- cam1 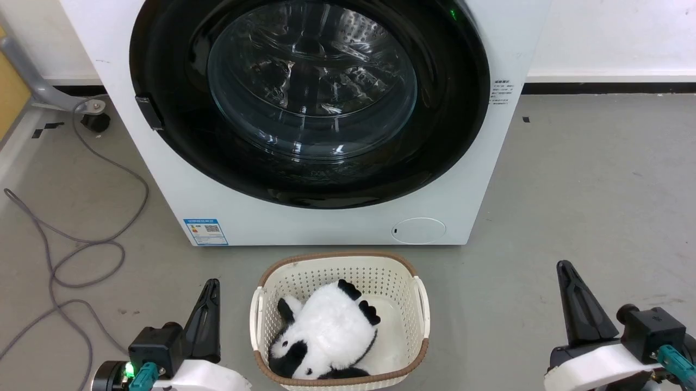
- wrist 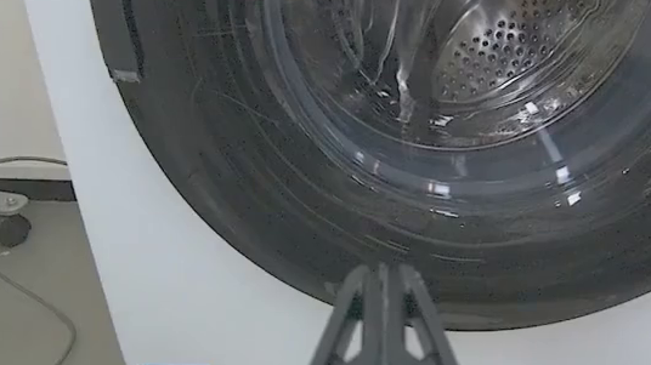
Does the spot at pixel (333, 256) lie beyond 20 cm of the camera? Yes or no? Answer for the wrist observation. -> yes
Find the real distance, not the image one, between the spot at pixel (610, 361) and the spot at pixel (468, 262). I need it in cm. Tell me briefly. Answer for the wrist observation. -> Approximately 22.2 cm.
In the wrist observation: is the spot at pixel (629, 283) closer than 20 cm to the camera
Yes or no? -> no
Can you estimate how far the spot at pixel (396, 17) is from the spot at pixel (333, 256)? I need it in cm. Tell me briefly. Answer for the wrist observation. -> 18.4 cm
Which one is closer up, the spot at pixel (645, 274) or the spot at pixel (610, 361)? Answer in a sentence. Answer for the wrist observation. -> The nearer one is the spot at pixel (645, 274).
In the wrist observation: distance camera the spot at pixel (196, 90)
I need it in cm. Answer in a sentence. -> I'd estimate 40.9 cm.
